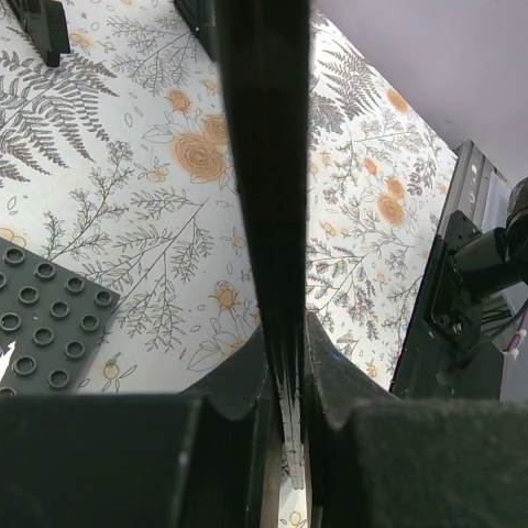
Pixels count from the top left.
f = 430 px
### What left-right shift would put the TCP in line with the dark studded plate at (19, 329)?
Left by 13.5 centimetres.

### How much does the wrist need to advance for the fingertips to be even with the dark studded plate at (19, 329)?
2.8 centimetres.

